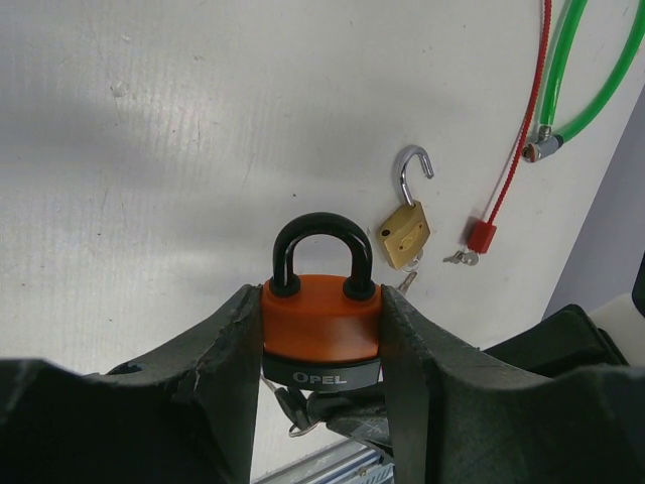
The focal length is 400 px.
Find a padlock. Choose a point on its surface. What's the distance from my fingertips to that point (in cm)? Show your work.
Where the fingertips would meet: at (323, 294), depth ≈ 14.9 cm
Padlock: at (318, 317), depth ≈ 12.4 cm
Ahead = object depth − fingertip depth = 12.4 − 14.9 = -2.5 cm
Right of the fingertips ≈ -0.1 cm
Down from the fingertips ≈ 0.4 cm
Straight-line distance = √(ahead² + right² + down²) = √((-2.5)² + (-0.1)² + 0.4²) = 2.5 cm
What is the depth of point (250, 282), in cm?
26.3
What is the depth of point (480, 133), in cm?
35.8
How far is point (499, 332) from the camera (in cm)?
57.4
